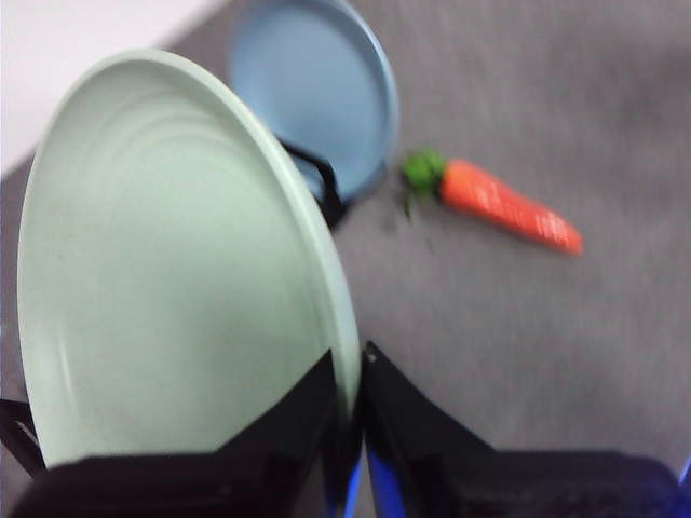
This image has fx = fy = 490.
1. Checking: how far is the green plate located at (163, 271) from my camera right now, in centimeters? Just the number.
18.1
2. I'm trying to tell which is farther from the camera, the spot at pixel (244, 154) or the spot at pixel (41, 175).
spot at pixel (41, 175)
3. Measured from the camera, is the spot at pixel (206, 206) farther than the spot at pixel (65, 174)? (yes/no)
no
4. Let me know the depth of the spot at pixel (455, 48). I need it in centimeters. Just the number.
64.6
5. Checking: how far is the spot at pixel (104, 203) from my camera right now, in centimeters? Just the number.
19.7
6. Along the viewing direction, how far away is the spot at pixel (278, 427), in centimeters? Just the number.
8.7
